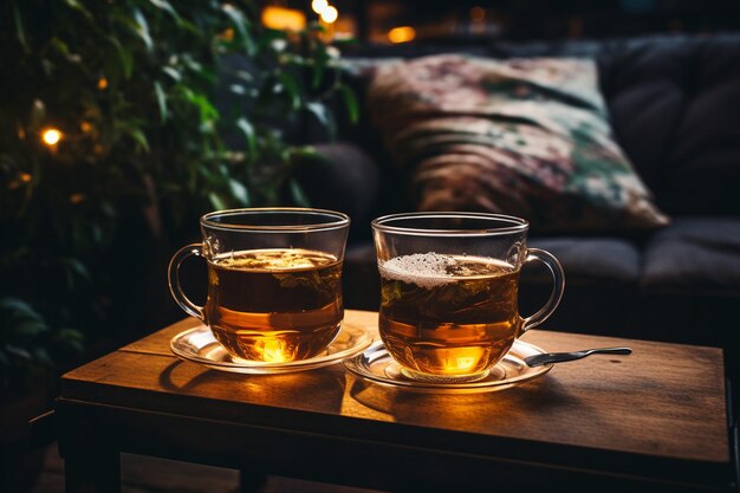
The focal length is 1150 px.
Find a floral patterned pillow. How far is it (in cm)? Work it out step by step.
Position in the image: (510, 140)
Edges: (370, 88), (666, 218)
Apparent size = √((666 - 370)² + (218 - 88)²) = 323 px
Real size ≈ 43.0 cm
Depth = focal length × real size / apparent size = 1150 × 43.0 / 323 = 153.1 cm
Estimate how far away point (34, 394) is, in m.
1.28
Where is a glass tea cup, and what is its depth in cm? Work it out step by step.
Position in the image: (455, 290)
Edges: (410, 377), (493, 214)
Apparent size = √((493 - 410)² + (377 - 214)²) = 183 px
Real size ≈ 11.8 cm
Depth = focal length × real size / apparent size = 1150 × 11.8 / 183 = 74.2 cm
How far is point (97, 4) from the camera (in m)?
1.22
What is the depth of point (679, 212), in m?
1.63
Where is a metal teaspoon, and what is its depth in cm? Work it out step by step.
Position in the image: (572, 355)
Edges: (524, 361), (630, 349)
Apparent size = √((630 - 524)² + (361 - 349)²) = 107 px
Real size ≈ 7.3 cm
Depth = focal length × real size / apparent size = 1150 × 7.3 / 107 = 78.5 cm
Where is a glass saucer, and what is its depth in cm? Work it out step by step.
Position in the image: (489, 383)
Edges: (345, 367), (549, 369)
Apparent size = √((549 - 345)² + (369 - 367)²) = 204 px
Real size ≈ 13.8 cm
Depth = focal length × real size / apparent size = 1150 × 13.8 / 204 = 77.8 cm
